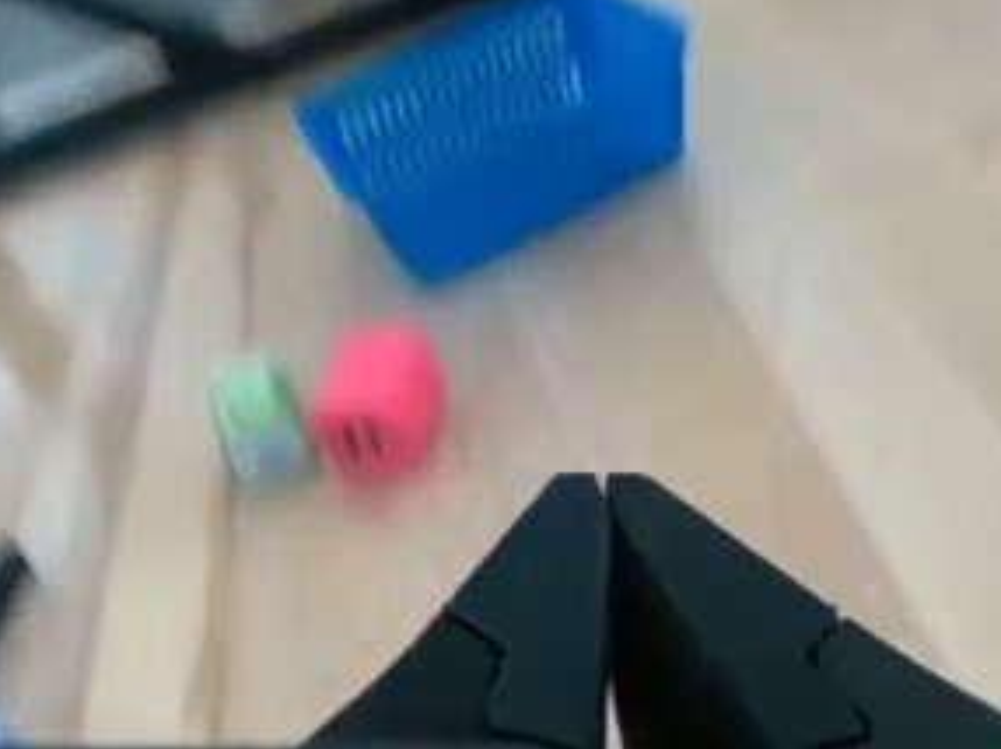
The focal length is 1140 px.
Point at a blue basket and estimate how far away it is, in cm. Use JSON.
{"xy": [470, 159], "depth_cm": 43.7}
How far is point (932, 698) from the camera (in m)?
0.06
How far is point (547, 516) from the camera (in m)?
0.09
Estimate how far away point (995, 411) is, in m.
0.32
